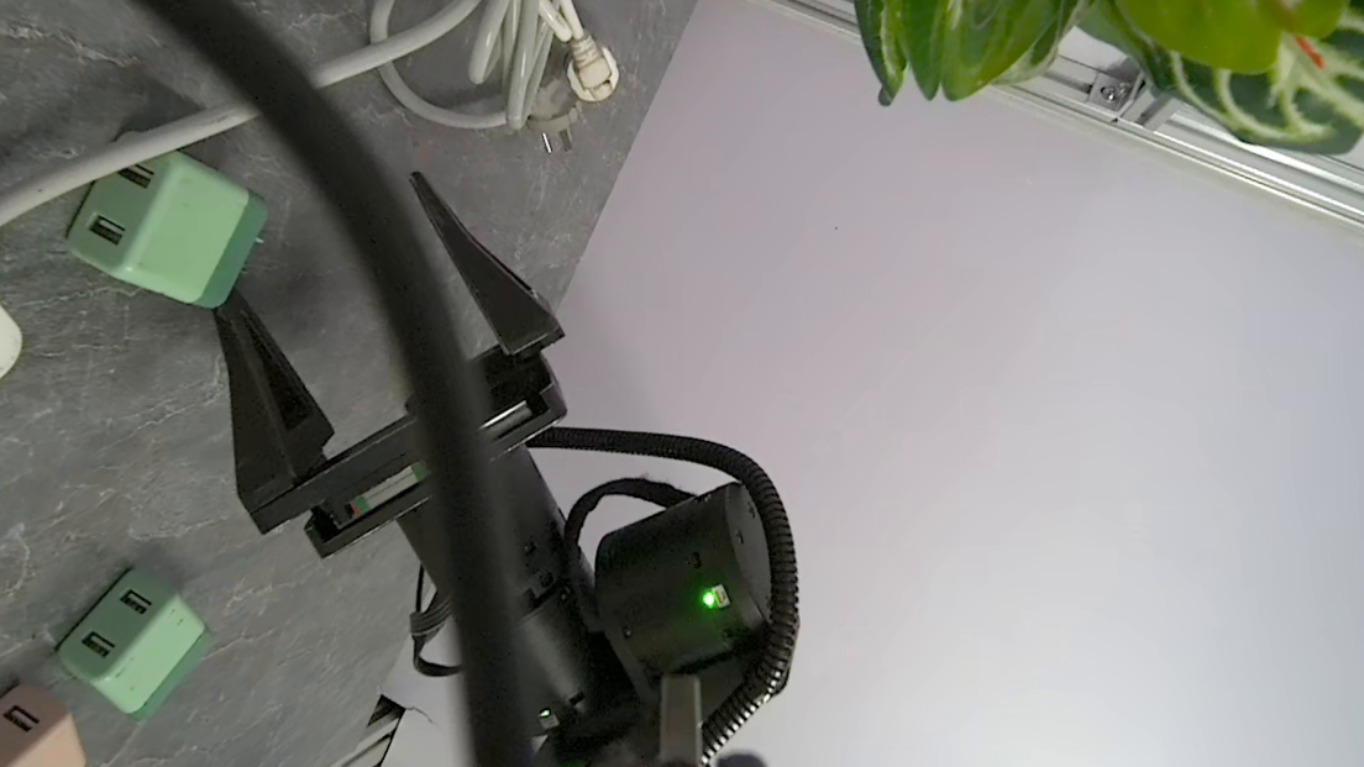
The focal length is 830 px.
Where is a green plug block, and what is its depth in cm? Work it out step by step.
Position in the image: (169, 225)
Edge pixels: (137, 285), (198, 164)
Size in pixels = √((198 − 137)² + (285 − 164)²) = 136 px
True size ≈ 3.9 cm
Depth = focal length × true size / size in pixels = 830 × 3.9 / 136 = 23.8 cm
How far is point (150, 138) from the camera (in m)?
0.244
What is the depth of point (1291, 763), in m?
0.658
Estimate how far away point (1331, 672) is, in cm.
66.1
